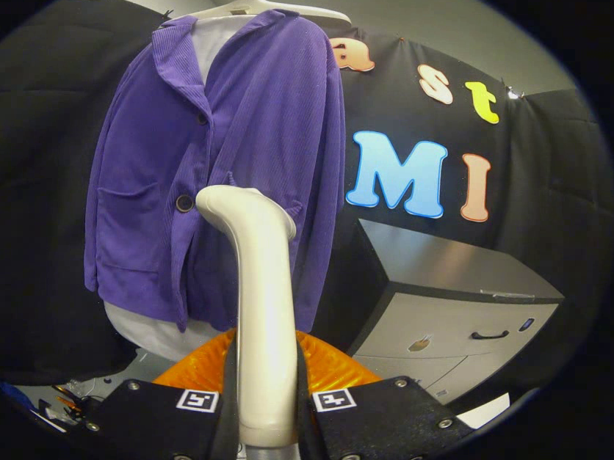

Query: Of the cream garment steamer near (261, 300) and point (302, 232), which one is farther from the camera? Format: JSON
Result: {"answer": "point (302, 232)"}
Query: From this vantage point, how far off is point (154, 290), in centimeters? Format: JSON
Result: {"answer_cm": 28.2}
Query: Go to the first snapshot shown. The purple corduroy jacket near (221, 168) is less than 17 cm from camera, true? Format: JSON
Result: {"answer": false}
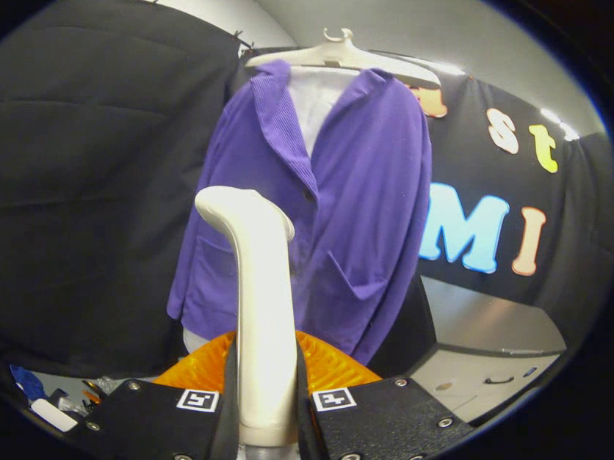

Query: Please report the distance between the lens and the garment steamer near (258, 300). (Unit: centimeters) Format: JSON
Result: {"answer_cm": 11.6}
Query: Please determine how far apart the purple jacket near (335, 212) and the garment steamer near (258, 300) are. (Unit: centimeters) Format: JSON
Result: {"answer_cm": 22.0}
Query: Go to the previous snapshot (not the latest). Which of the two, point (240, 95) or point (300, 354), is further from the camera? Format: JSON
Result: {"answer": "point (240, 95)"}
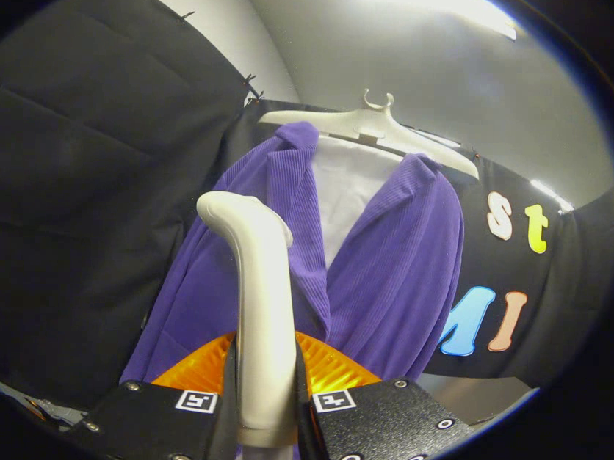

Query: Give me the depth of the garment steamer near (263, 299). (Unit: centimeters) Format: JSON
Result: {"answer_cm": 11.8}
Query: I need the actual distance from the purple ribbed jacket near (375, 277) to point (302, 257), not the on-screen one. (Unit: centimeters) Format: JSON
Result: {"answer_cm": 8.8}
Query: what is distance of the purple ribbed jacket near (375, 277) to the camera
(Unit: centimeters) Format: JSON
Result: {"answer_cm": 26.1}
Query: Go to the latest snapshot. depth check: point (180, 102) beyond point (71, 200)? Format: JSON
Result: {"answer": true}
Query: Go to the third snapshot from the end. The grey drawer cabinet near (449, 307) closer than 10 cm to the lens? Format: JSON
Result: {"answer": false}
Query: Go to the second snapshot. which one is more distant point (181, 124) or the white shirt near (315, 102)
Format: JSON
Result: {"answer": "point (181, 124)"}
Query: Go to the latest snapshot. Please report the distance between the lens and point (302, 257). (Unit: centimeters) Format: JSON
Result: {"answer_cm": 25.5}
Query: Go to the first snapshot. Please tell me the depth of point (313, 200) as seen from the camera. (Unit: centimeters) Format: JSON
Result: {"answer_cm": 29.5}
